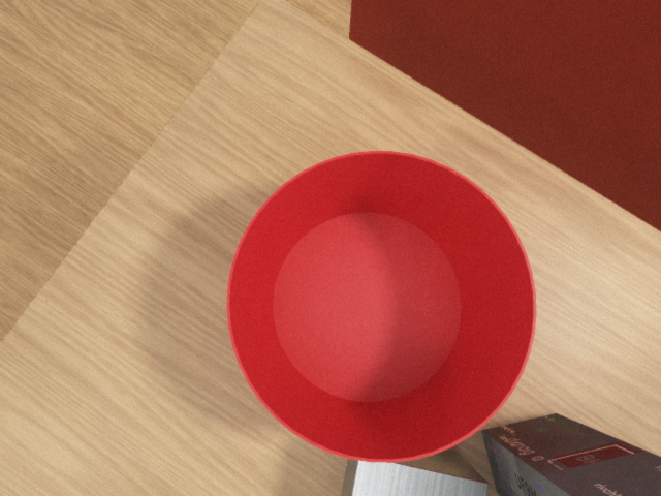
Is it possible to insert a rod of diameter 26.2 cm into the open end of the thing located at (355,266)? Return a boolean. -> false
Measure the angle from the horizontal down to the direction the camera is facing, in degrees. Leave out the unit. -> 81
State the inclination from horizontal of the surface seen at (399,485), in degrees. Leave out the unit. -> 0
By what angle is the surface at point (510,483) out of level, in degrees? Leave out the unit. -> 90
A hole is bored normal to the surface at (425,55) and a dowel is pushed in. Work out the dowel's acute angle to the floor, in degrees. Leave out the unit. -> 0
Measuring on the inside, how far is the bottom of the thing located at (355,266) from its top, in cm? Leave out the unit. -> 10.8
